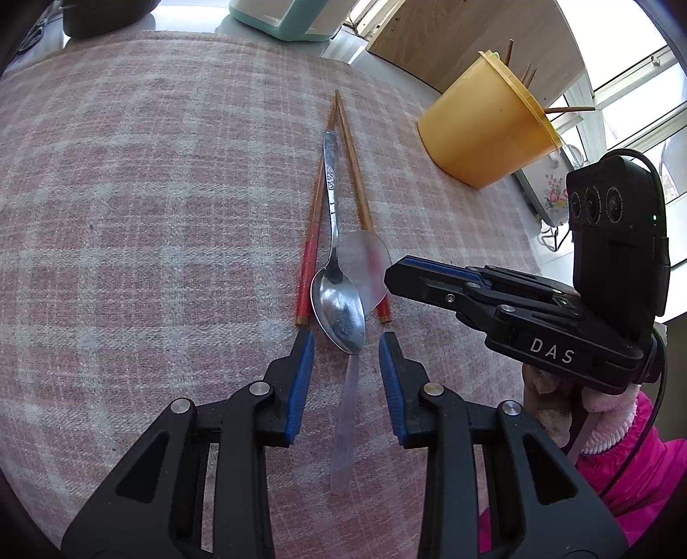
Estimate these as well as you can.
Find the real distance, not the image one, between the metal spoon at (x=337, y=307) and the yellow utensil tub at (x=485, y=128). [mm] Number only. 230
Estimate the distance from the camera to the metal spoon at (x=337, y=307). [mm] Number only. 137
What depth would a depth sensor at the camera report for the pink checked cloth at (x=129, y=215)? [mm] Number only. 101
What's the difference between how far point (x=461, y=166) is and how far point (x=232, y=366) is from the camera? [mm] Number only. 156
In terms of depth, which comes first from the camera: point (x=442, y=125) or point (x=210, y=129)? point (x=210, y=129)
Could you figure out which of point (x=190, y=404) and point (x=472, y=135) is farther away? point (x=472, y=135)
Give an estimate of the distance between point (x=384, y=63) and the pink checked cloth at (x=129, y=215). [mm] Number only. 449
